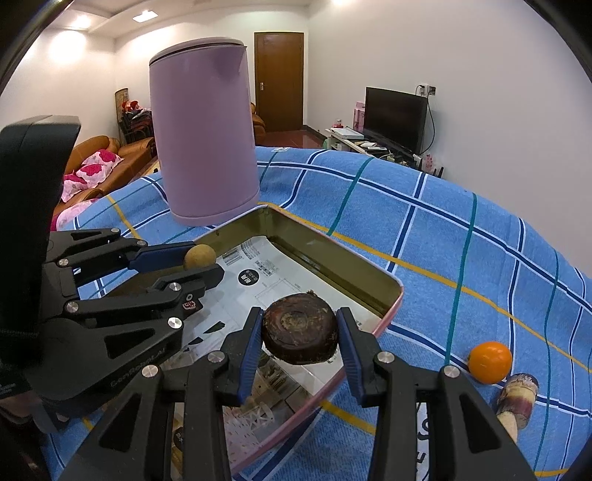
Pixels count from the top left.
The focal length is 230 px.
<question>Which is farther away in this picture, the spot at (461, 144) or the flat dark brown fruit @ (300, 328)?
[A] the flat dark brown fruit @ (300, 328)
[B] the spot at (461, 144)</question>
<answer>[B] the spot at (461, 144)</answer>
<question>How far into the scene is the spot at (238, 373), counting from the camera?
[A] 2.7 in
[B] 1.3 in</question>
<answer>[A] 2.7 in</answer>
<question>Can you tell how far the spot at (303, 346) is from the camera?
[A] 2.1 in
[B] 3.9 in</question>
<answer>[B] 3.9 in</answer>
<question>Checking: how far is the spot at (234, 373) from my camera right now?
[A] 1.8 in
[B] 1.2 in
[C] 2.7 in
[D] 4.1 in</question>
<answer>[C] 2.7 in</answer>
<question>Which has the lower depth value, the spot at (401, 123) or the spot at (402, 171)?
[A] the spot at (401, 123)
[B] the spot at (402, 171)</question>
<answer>[B] the spot at (402, 171)</answer>
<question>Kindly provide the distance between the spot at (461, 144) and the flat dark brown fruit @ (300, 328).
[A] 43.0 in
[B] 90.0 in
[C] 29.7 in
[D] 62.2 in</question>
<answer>[D] 62.2 in</answer>
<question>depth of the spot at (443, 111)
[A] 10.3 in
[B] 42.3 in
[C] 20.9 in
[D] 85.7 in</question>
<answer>[B] 42.3 in</answer>
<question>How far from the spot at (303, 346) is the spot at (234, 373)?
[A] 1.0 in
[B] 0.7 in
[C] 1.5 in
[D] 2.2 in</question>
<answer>[C] 1.5 in</answer>
